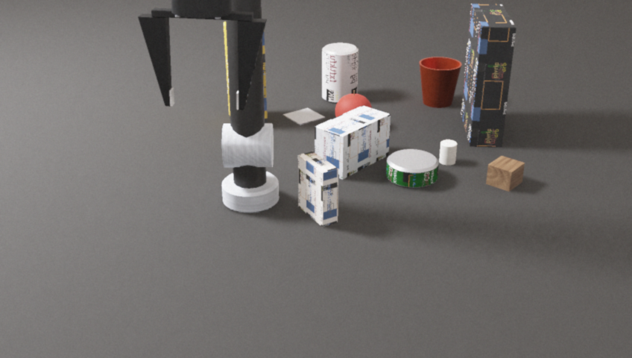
Query: So how far away from us is the block near (x=505, y=173) in this picture?
Result: Roughly 1.19 meters.
Query: What's the distance between the can near (x=412, y=168) and the block near (x=505, y=173)?
Result: They're about 0.15 meters apart.
Query: depth from camera for the can near (x=412, y=168)
Result: Its depth is about 1.19 meters.
Query: Depth reading at the tile near (x=303, y=116)?
Result: The tile near (x=303, y=116) sits about 1.48 meters away.
Query: Between pixel (x=355, y=71) and pixel (x=361, y=114), which is further from where the shot was taken?
Result: I think pixel (x=355, y=71).
Query: Pixel (x=308, y=215) from the tile near (x=303, y=116), distance?
Result: That's roughly 0.39 meters.
Query: please estimate depth for pixel (x=225, y=108)
Result: 1.52 meters from the camera.
